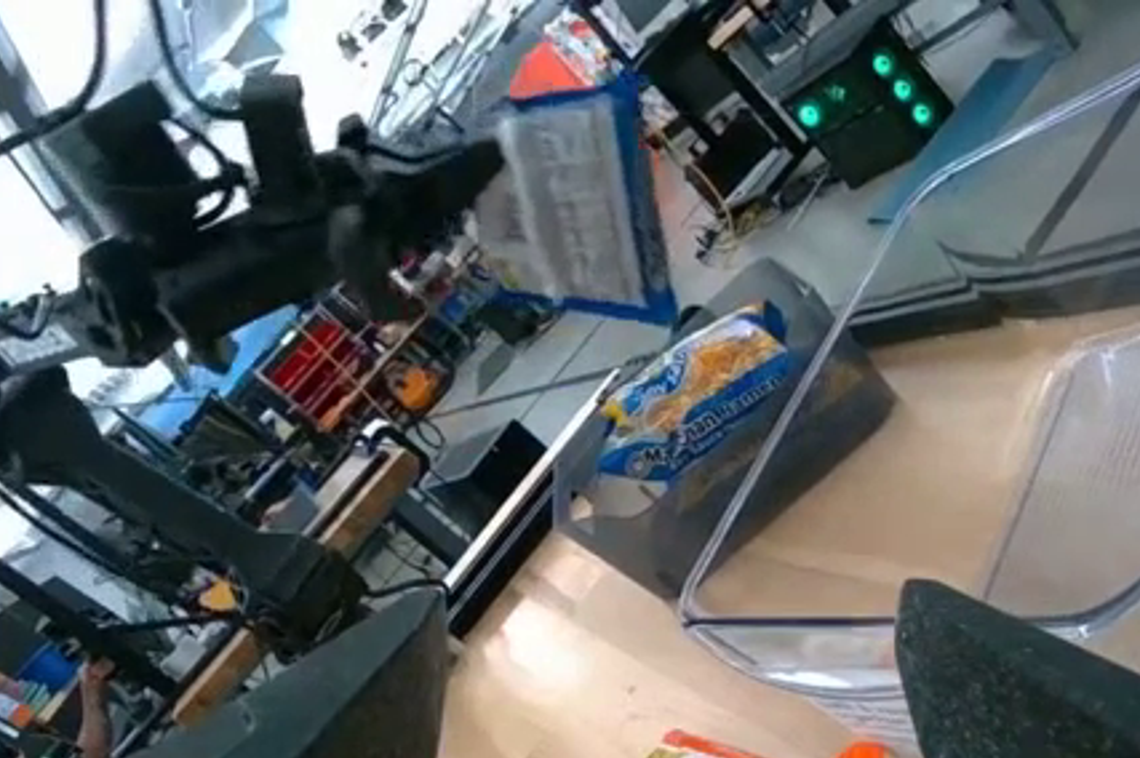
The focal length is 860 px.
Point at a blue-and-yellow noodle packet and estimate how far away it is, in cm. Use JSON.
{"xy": [682, 404], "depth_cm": 49.6}
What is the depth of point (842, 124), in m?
3.60
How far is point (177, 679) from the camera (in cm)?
214.8
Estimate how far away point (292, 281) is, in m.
0.48
